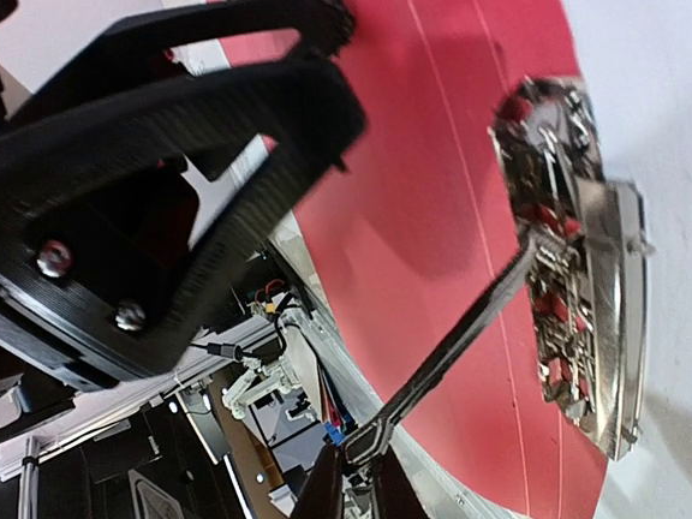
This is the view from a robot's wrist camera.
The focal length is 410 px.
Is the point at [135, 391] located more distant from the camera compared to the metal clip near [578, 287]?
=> yes
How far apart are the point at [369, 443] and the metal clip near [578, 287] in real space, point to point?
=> approximately 57mm
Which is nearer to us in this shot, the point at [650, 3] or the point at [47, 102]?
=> the point at [650, 3]
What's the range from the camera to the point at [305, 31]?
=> approximately 103mm
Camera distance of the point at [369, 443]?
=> approximately 87mm
